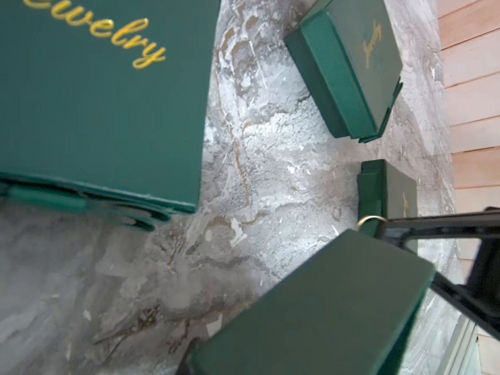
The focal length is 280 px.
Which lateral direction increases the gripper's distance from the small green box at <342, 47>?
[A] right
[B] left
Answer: [B] left
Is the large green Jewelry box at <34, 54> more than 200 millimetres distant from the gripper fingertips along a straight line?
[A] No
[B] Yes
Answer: [A] No
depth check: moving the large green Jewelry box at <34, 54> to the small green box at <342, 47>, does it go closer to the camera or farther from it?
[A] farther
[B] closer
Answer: [A] farther
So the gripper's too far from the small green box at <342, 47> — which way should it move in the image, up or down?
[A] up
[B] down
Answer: [A] up
